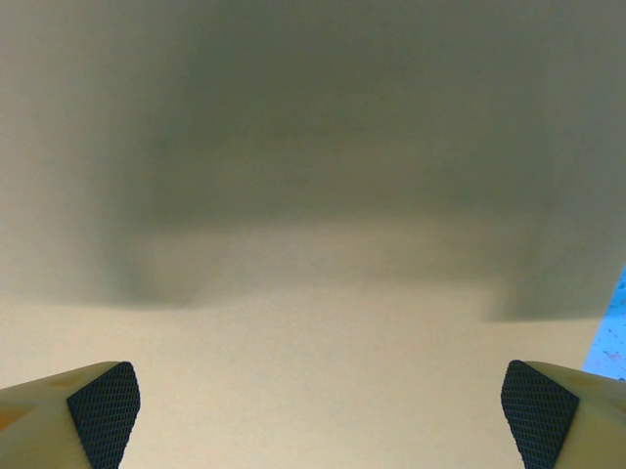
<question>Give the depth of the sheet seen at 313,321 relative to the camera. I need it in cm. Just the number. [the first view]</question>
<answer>11.1</answer>
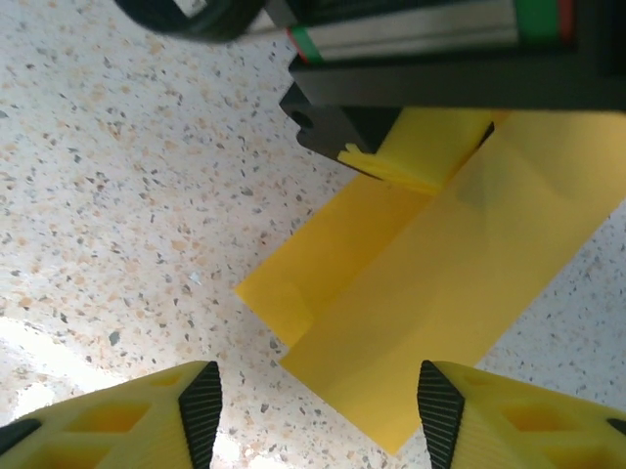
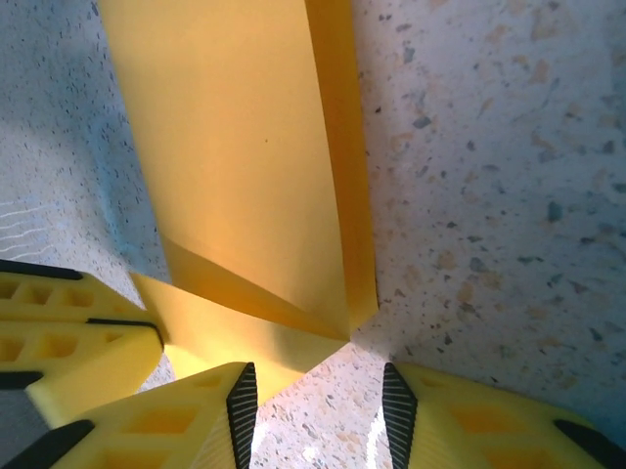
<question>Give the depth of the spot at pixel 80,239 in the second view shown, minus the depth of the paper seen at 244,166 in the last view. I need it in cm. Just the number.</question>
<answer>4.2</answer>
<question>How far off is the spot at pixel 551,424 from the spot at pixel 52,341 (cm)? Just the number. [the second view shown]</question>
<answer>15.2</answer>
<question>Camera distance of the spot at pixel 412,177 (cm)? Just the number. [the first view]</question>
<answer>9.4</answer>
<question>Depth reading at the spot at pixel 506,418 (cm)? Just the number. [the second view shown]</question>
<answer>6.7</answer>
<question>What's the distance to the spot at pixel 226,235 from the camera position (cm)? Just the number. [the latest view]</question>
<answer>11.2</answer>
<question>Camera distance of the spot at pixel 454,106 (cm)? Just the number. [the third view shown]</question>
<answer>6.4</answer>
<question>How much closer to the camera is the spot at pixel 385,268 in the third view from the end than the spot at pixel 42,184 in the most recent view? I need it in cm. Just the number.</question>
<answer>14.1</answer>
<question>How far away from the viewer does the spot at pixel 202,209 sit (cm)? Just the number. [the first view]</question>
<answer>9.9</answer>
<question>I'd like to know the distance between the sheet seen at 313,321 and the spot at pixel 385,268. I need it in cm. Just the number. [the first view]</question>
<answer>2.6</answer>
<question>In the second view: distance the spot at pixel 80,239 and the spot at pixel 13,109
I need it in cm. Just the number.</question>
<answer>5.2</answer>
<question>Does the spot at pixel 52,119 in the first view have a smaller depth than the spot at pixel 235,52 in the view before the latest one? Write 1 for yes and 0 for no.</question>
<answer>1</answer>
